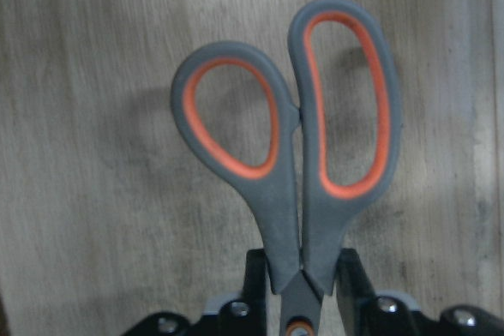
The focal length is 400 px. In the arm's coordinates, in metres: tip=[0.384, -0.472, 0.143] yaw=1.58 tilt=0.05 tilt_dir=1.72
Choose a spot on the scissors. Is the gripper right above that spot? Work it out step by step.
Scissors: pixel (301, 271)
Going straight down, the gripper lands at: (301, 275)
Offset right in the picture ≈ -0.003 m
Offset up in the picture ≈ 0.011 m
Picture right, in the arm's axes = (cos(yaw), sin(yaw)) = (cos(1.58), sin(1.58)) = (-0.009, 1.000)
Picture up, in the arm's axes = (-sin(yaw), cos(yaw)) = (-1.000, -0.009)
Move = offset right × picture right + offset up × picture up = -0.003 × (-0.009, 1.000) + 0.011 × (-1.000, -0.009) = (-0.011, -0.003) m
Target = tip + move = (0.384, -0.472) + (-0.011, -0.003) = (0.373, -0.475) m
Length of the move = √((-0.011)² + (-0.003)²) = 0.011 m
Lined up (within 0.02 m)? 0.011 < 0.02, so yes
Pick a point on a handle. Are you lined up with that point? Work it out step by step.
Handle: pixel (332, 203)
Going straight down, the gripper lands at: (301, 275)
Offset right in the picture ≈ 0.008 m
Offset up in the picture ≈ 0.036 m
Picture right, in the arm's axes = (cos(yaw), sin(yaw)) = (cos(1.58), sin(1.58)) = (-0.009, 1.000)
Picture up, in the arm's axes = (-sin(yaw), cos(yaw)) = (-1.000, -0.009)
Move = offset right × picture right + offset up × picture up = 0.008 × (-0.009, 1.000) + 0.036 × (-1.000, -0.009) = (-0.036, 0.008) m
Target = tip + move = (0.384, -0.472) + (-0.036, 0.008) = (0.348, -0.464) m
Length of the move = √((-0.036)² + 0.008²) = 0.037 m
Lined up (within 0.02 m)? 0.037 ≥ 0.02, so no
